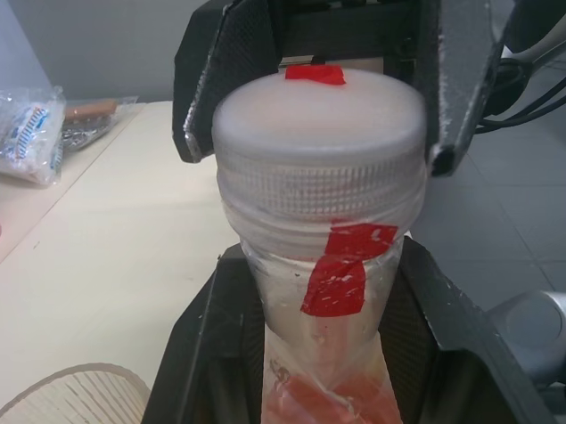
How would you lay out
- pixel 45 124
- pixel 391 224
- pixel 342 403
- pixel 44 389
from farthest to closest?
pixel 45 124
pixel 44 389
pixel 342 403
pixel 391 224

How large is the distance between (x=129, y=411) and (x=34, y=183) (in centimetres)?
41.2

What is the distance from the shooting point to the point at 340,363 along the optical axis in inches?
2.97

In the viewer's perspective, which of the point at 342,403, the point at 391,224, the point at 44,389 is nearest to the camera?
the point at 391,224

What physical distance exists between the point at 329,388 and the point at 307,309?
0.031 meters

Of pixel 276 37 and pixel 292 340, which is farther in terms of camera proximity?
pixel 276 37

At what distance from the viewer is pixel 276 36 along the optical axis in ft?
0.318

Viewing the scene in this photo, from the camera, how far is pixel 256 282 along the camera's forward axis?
69 mm

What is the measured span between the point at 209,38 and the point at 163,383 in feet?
0.200

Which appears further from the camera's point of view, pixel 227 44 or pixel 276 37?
pixel 276 37

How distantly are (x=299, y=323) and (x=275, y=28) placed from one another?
0.077 metres

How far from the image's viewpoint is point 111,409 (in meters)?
0.147

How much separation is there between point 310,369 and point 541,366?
0.391m

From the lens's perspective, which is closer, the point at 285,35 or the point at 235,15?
the point at 235,15

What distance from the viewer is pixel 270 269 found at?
0.063m

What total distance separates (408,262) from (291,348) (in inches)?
1.19

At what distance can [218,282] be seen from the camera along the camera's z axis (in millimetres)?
66

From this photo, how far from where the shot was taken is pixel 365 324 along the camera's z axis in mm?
69

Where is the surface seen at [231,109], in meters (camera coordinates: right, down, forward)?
(-0.009, -0.017, 0.059)

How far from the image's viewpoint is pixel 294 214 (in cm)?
5.3

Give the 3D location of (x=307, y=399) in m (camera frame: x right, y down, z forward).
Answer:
(0.006, 0.046, 0.085)

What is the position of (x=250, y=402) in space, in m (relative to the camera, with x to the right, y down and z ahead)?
(-0.006, 0.033, 0.061)

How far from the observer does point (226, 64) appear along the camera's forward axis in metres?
0.068
